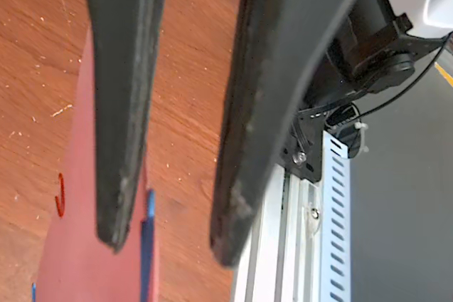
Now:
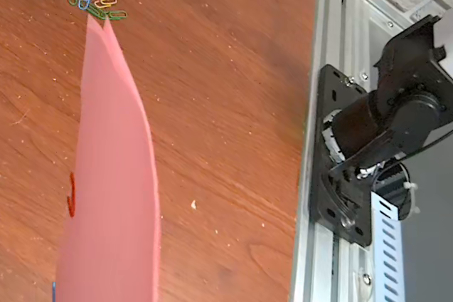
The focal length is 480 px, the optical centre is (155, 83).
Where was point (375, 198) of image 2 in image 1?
[327, 136]
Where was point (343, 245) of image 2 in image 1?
[294, 181]
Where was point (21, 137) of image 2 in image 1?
out of view
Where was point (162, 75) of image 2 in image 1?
hidden
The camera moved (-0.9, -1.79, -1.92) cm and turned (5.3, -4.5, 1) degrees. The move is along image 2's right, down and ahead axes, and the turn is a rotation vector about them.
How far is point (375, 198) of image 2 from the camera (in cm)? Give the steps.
Match in image 1: (327, 136)
Lens distortion: small, but non-square pixels can throw off triangulation
Estimated depth ≈ 50.3 cm
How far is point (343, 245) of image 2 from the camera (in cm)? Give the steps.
Match in image 1: (294, 181)
Lens distortion: small, but non-square pixels can throw off triangulation
Estimated depth ≈ 45.2 cm
